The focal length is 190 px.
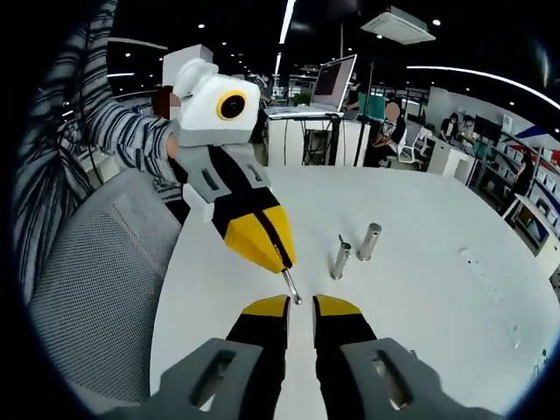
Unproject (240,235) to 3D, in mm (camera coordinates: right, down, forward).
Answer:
(-35, 15, 121)

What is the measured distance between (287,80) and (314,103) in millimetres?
4085

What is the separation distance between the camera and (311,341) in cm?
17.5

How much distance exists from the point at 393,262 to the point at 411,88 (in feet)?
18.579

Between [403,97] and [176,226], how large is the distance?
5.623 metres

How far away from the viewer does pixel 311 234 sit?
12.92 inches

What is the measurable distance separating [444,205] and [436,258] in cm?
30.1

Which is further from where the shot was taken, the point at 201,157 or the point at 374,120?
the point at 374,120

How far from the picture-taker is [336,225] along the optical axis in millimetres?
351

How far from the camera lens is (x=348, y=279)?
25.0cm

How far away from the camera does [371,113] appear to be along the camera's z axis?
151.6 cm

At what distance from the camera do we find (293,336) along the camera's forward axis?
180mm

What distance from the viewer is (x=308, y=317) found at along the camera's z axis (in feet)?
0.663

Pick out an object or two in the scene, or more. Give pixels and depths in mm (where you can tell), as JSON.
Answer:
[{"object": "thin cotter pin", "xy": [290, 283]}, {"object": "grey mesh chair", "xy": [104, 262]}, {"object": "monitor", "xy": [338, 80], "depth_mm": 554}]

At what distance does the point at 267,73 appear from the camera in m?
3.626

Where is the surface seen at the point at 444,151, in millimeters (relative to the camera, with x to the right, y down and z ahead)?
(2692, -1095, 2277)

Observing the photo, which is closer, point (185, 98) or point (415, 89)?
point (185, 98)

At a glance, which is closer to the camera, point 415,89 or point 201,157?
point 201,157
